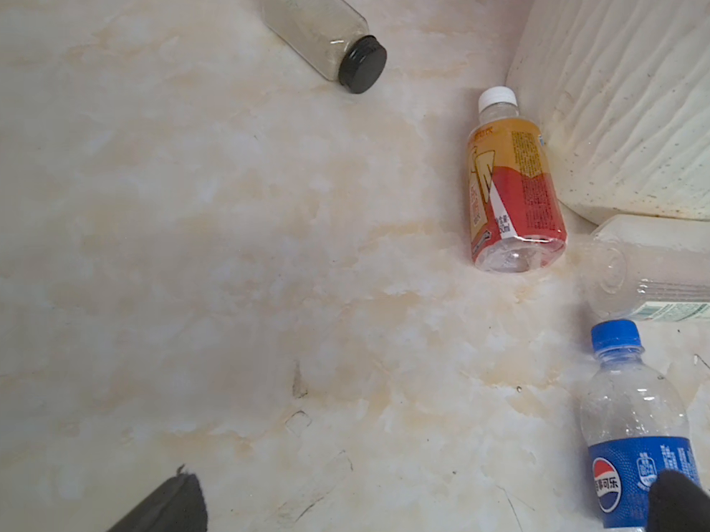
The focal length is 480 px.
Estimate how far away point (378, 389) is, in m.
0.298
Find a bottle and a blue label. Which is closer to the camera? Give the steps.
Bottle: pixel (306, 13), depth: about 36.4 cm
Blue label: pixel (625, 460), depth: about 26.2 cm
Compare the depths: 26.2 < 36.4
Answer: blue label
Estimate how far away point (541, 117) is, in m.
0.355
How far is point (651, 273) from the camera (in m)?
0.303
